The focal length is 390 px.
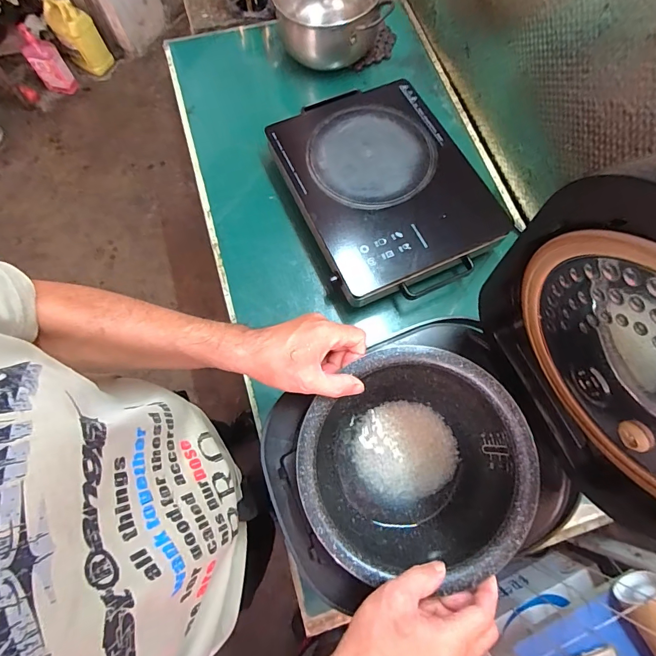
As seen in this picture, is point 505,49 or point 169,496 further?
point 505,49

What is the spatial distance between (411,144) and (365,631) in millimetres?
736

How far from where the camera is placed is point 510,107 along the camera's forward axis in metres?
0.755

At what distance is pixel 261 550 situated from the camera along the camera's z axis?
27.38 inches

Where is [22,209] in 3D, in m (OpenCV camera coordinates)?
(-1.401, -0.543, 1.784)

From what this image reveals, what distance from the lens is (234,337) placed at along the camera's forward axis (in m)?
0.389

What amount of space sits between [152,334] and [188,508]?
0.165m

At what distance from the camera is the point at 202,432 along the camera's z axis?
433mm

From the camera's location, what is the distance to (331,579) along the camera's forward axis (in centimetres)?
40.9

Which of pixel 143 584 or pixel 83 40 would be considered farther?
pixel 83 40

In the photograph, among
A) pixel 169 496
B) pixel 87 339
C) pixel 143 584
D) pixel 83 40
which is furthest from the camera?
pixel 83 40

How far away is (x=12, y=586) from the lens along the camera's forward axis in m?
0.189

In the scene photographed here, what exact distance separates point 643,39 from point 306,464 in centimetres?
65.0

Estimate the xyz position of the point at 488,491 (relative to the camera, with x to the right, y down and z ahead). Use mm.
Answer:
(181, 184, 438)

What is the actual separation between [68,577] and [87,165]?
6.952 ft

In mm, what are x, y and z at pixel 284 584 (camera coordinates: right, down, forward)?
(-145, 850, 1290)

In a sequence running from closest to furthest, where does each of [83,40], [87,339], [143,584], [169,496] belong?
[143,584] → [169,496] → [87,339] → [83,40]

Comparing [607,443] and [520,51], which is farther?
[520,51]

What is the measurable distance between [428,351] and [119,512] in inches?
12.12

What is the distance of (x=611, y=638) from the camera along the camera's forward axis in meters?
0.539

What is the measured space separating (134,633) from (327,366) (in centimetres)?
26.2

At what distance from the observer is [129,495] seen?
295 millimetres

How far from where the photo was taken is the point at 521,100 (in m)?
0.722
